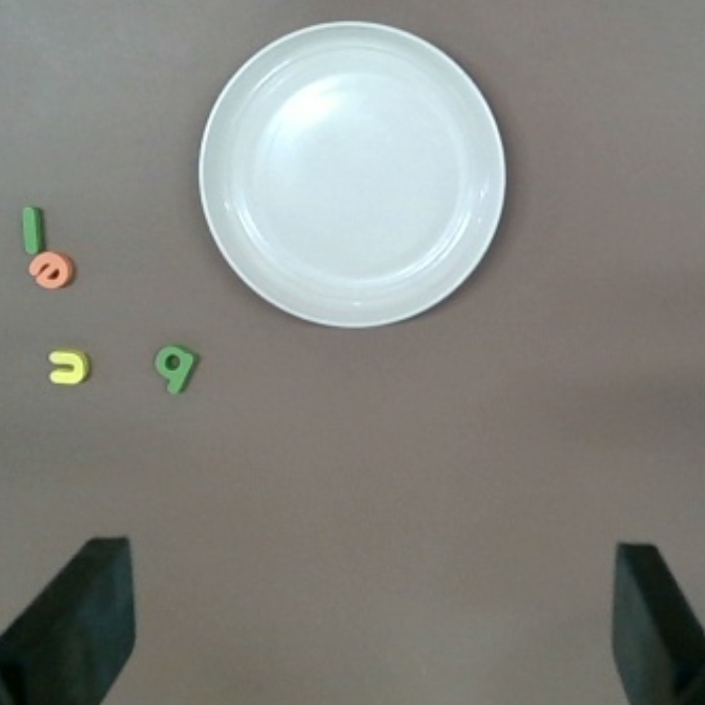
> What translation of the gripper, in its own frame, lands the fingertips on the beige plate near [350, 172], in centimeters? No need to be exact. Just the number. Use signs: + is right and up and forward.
[-4, 8, 40]
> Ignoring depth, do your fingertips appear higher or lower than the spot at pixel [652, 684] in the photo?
higher
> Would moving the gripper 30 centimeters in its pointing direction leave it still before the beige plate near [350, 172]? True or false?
true
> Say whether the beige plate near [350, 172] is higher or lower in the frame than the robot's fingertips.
higher
